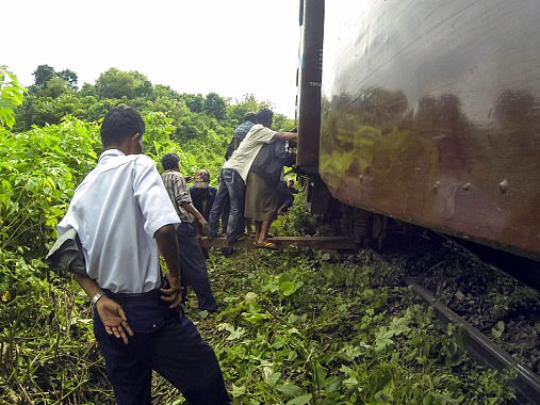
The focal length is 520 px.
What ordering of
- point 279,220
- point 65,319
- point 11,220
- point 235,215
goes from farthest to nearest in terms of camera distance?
point 279,220
point 235,215
point 11,220
point 65,319

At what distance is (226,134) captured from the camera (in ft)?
75.0

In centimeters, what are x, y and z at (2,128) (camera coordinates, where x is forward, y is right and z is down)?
(403, -203, -56)

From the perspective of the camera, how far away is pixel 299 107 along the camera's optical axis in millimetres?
5203

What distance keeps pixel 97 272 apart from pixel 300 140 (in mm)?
3217

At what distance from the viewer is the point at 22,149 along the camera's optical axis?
4.58 m

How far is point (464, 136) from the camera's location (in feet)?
5.30

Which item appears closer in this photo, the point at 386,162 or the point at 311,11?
the point at 386,162

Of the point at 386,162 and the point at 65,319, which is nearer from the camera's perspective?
the point at 386,162

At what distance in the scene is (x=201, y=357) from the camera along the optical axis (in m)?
2.38

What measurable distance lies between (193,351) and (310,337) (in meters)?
1.13

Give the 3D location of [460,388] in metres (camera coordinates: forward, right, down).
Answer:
(2.46, 0.92, 0.90)

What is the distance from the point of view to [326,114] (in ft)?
12.8

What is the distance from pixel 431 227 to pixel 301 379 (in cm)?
130

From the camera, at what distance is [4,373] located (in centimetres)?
303

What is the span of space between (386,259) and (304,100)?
1760 millimetres

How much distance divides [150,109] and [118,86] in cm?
573

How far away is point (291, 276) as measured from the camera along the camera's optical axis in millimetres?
4336

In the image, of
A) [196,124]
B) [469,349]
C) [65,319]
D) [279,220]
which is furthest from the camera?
[196,124]

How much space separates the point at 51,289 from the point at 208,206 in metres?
2.70

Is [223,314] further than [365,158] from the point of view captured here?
Yes

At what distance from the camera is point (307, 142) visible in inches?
199

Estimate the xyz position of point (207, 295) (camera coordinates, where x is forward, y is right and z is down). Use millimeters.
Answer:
(4293, -514, 766)
